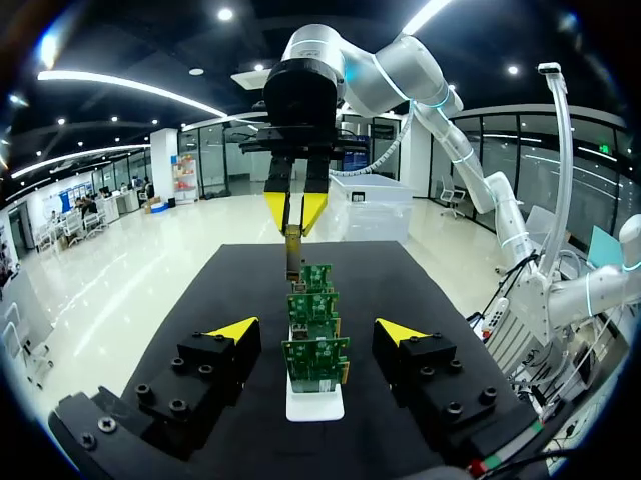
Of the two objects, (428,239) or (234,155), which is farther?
(234,155)

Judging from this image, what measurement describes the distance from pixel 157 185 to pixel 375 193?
5.76m

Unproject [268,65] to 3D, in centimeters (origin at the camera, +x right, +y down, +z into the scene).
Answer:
(-85.4, -283.2, 237.7)

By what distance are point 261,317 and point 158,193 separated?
627.4 cm

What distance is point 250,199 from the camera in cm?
489.0

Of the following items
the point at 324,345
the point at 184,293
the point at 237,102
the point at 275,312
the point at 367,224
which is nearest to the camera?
the point at 324,345

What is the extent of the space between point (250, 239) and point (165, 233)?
6.057ft

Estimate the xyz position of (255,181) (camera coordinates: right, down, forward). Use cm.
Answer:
(-177.8, -165.2, 526.0)

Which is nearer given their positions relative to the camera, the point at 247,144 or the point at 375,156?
the point at 247,144

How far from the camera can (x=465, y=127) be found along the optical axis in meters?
3.48

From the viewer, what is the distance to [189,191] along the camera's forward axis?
186.55 inches

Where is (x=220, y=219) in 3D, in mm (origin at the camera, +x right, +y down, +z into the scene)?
(-1910, -450, 3622)

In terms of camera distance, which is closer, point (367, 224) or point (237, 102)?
point (367, 224)

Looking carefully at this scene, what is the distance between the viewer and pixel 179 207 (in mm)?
4648

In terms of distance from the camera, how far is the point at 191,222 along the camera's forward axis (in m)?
3.52

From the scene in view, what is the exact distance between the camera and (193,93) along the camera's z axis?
2.88 metres

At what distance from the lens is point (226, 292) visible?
1.606ft

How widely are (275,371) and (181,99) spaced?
14.525ft

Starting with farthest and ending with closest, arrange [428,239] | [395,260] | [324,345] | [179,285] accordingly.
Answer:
[428,239]
[179,285]
[395,260]
[324,345]

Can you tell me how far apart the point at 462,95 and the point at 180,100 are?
5372 mm

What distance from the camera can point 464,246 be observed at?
8.774 ft

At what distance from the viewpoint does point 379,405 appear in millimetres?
233

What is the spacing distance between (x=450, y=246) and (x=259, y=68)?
401.6cm
